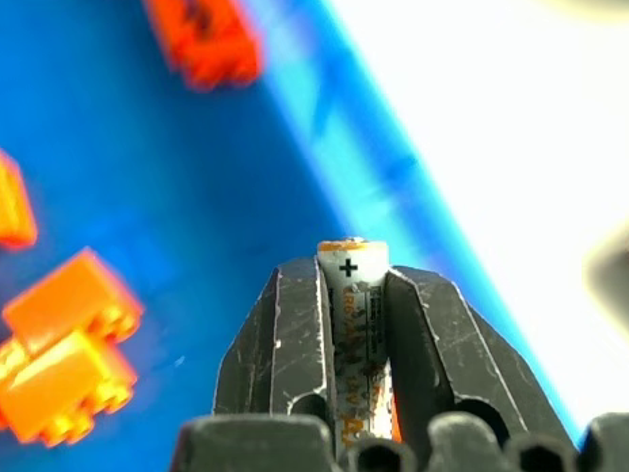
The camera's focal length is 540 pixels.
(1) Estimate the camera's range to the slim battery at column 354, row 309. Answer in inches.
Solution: ~3.9 inches
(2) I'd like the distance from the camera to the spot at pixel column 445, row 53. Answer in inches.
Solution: ~8.0 inches
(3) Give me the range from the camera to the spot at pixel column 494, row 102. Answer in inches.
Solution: ~7.8 inches
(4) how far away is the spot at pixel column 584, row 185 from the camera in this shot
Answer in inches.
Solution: ~7.4 inches
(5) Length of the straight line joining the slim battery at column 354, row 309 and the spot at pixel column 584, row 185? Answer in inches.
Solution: ~5.0 inches
